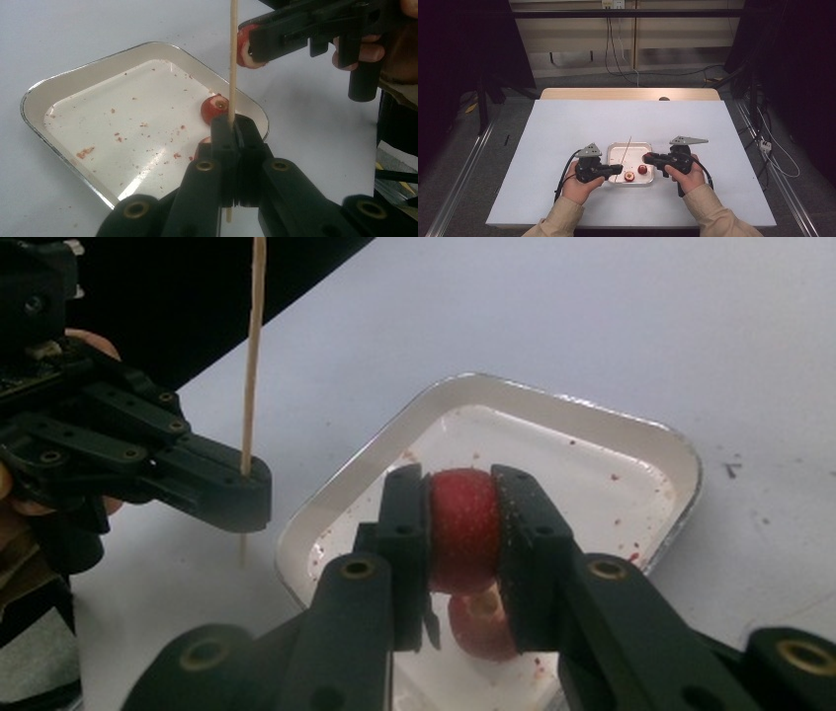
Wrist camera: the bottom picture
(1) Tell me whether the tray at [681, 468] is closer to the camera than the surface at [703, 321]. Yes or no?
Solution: Yes
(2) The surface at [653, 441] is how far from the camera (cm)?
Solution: 17.5
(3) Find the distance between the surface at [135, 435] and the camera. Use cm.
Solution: 16.4
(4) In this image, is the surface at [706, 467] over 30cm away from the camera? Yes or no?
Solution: No
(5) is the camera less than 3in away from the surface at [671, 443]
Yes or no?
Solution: No
